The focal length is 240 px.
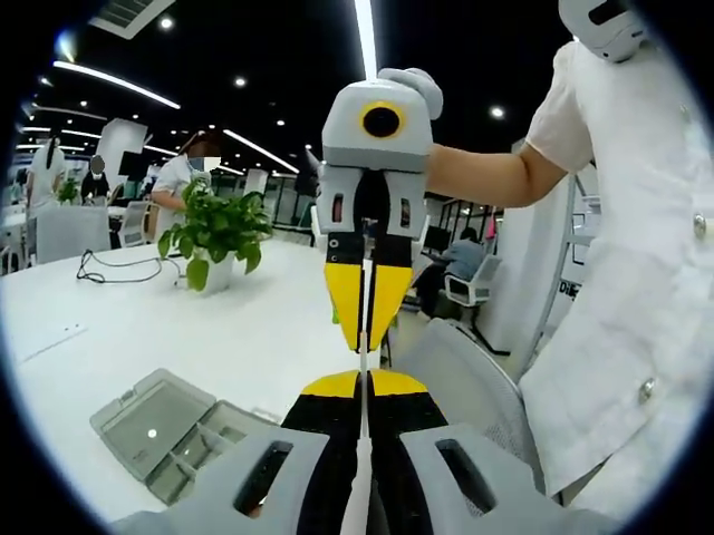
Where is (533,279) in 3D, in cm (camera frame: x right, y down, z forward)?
(160.6, 12.1, 177.5)

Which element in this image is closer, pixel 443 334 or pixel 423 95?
pixel 423 95

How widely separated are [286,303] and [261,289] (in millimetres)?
130

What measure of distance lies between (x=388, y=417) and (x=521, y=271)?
2.48 m

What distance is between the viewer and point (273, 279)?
33.55 inches

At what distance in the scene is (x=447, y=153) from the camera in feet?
0.83

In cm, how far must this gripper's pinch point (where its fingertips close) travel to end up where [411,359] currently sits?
27.9

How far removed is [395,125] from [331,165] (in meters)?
0.06

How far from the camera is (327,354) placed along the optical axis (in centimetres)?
45.2

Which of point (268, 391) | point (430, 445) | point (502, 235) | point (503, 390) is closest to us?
point (430, 445)

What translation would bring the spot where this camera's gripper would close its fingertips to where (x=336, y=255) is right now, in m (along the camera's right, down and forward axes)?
(-0.018, -0.064, 0.016)

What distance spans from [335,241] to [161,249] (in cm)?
60.4

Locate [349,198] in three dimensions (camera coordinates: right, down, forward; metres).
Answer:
(-0.008, -0.045, 0.152)

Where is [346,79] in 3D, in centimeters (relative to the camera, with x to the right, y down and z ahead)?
(-22.1, -262.6, 253.7)

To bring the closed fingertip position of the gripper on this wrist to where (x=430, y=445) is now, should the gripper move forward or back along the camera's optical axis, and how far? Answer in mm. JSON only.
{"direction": "back", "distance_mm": 67}

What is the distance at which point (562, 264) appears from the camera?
997 millimetres

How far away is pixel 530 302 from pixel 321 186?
2.28 metres

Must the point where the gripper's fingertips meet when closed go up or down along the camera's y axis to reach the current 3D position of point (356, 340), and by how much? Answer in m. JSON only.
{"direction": "up", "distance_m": 0.021}

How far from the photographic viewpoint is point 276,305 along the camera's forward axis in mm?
625

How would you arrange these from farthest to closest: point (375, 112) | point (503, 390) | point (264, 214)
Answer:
point (264, 214) > point (503, 390) > point (375, 112)

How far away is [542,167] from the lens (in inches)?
9.76

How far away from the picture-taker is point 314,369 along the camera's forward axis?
15.40 inches

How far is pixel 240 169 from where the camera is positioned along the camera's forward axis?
4.96 meters

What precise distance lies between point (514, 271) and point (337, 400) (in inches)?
100.62

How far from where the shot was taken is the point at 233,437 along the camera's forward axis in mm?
195

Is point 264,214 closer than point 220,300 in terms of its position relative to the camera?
No

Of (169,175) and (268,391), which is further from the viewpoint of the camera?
(169,175)
